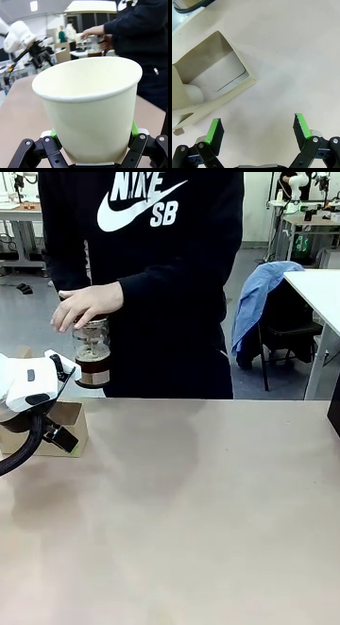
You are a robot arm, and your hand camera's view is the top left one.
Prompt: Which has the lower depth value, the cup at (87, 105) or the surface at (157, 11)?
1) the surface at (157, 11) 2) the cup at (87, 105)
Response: 2) the cup at (87, 105)

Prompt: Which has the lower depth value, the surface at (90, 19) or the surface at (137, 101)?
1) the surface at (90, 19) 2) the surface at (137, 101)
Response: 2) the surface at (137, 101)

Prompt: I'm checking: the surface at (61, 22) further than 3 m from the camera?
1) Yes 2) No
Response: 1) Yes

